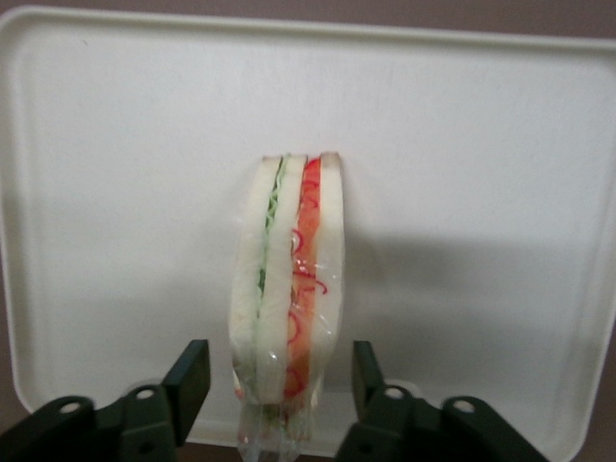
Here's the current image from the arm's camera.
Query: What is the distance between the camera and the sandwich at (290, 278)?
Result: 17.0 cm
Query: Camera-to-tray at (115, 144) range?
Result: 22.8 cm
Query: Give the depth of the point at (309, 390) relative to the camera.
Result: 15.8 cm
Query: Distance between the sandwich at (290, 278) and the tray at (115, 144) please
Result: 14.6 cm
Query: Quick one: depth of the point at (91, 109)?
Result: 22.4 cm
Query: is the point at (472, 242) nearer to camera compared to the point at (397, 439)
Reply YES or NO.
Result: NO
